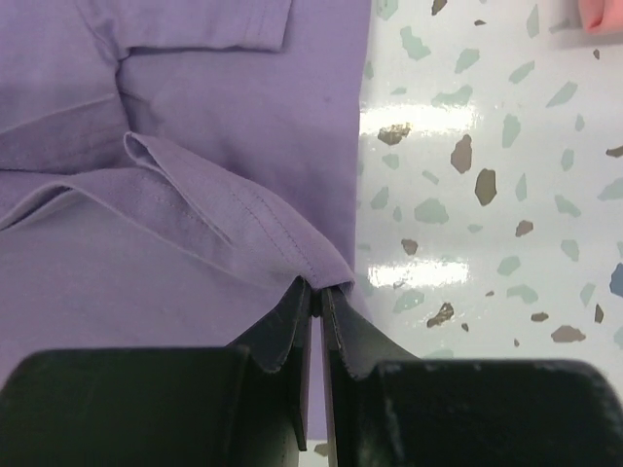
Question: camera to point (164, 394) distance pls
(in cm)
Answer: 3.2 cm

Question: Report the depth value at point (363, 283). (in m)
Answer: 0.230 m

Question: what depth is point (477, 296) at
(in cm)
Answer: 23.1 cm

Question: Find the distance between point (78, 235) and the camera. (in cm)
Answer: 20.1 cm

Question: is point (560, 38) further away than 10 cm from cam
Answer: yes

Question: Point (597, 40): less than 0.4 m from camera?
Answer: yes

